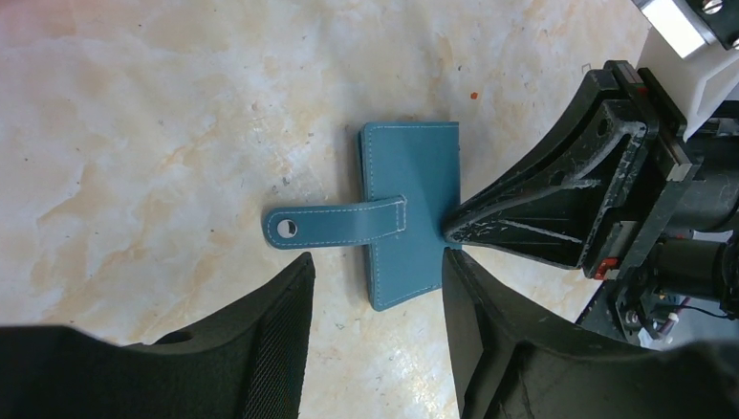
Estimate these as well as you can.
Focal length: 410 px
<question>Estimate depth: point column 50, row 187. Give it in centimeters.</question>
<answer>Roughly 16.0 cm from the viewpoint.</answer>
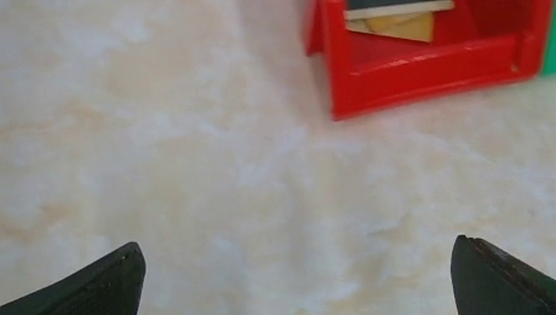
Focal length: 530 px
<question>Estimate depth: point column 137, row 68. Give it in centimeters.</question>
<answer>Roughly 31.0 cm from the viewpoint.</answer>
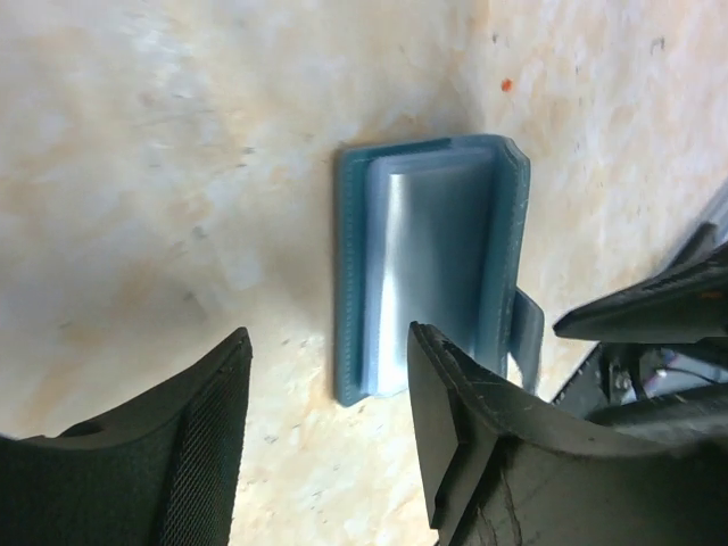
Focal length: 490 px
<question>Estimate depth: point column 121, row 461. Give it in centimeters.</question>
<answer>Roughly 5.0 cm from the viewpoint.</answer>
